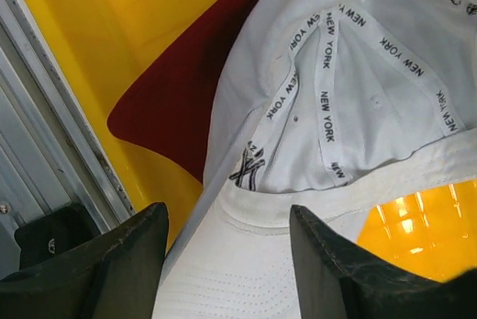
Would the white cap at (364, 96) survive a crop that discards everything to the left of the gripper?
Answer:
yes
Suppose the white cap at (364, 96) were carried across to the other side of the gripper. Would the gripper then be to the right of it, as the camera sees it?
Answer:
yes
